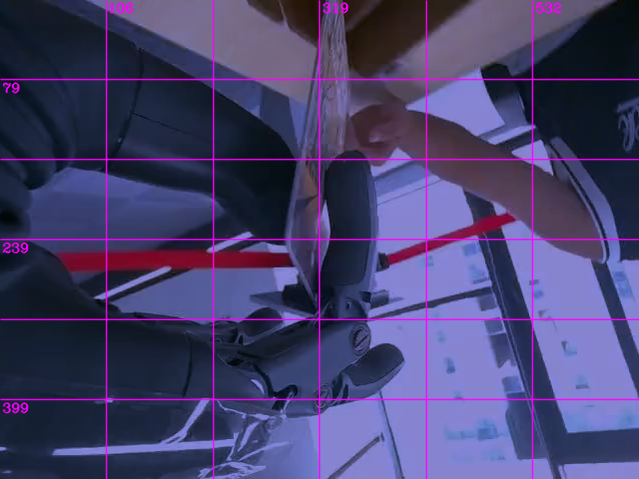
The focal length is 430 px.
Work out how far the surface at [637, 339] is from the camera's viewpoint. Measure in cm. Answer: 284 centimetres.
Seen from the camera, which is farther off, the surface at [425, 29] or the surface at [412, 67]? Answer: The surface at [412, 67].
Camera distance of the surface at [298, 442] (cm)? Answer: 300 centimetres.
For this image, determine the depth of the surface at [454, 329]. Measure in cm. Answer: 361 centimetres.
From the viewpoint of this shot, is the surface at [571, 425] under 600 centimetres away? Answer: Yes.
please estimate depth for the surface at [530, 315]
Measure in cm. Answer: 318 centimetres.
